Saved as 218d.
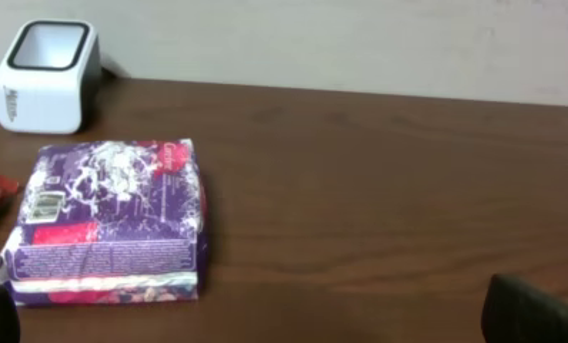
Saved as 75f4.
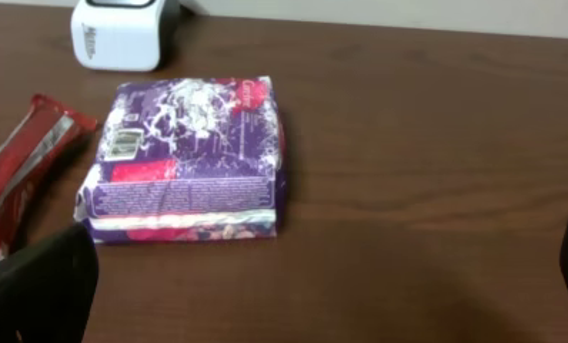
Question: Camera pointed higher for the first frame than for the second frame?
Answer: yes

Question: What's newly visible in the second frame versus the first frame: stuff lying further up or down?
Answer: down

